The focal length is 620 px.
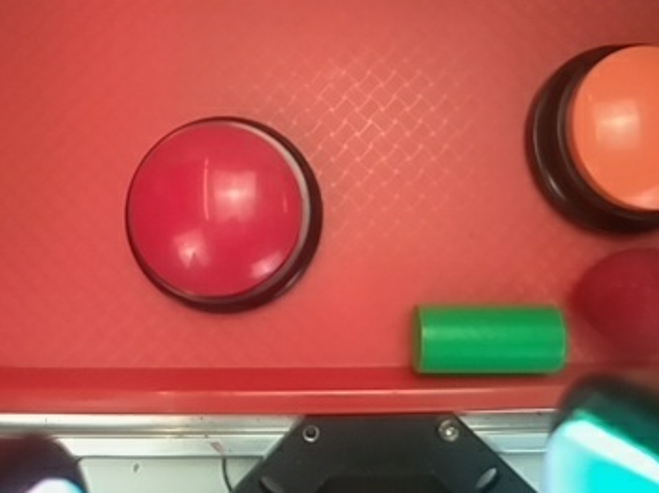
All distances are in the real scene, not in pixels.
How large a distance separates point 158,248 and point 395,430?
124mm

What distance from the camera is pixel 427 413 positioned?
268 millimetres

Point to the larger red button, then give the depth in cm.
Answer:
(213, 209), 24.7 cm

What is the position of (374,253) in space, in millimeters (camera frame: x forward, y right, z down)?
(282, 20, 3)

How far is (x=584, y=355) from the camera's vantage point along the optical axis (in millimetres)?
282

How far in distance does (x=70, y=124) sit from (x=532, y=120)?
213 mm

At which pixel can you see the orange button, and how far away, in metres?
(644,130), 0.253 metres

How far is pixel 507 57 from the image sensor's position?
0.950 feet

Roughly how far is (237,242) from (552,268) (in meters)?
0.145

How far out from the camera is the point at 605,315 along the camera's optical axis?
27.1cm

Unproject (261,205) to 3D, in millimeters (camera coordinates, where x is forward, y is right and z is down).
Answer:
(249, -27, -17)

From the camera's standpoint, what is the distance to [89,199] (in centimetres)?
28.0

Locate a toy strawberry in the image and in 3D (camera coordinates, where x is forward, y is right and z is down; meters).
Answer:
[648,300], at (0.259, 0.136, 0.023)

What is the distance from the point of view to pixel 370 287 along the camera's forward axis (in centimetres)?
28.1

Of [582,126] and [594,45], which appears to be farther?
[594,45]

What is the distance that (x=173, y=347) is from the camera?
0.277m

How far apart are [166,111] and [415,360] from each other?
159mm

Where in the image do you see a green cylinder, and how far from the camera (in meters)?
(489, 338), 0.262 meters

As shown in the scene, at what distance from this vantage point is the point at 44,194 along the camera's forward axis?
280mm
